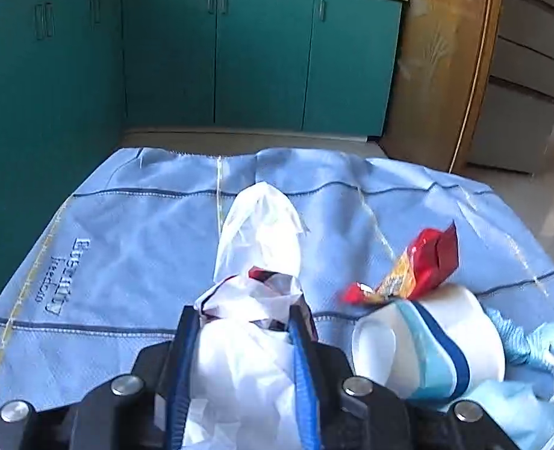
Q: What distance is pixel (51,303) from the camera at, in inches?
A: 9.1 inches
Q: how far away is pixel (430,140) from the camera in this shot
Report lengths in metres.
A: 1.394 metres
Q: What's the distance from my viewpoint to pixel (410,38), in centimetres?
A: 148.1 centimetres
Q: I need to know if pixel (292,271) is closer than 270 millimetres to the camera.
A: yes
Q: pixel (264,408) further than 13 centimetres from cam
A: no
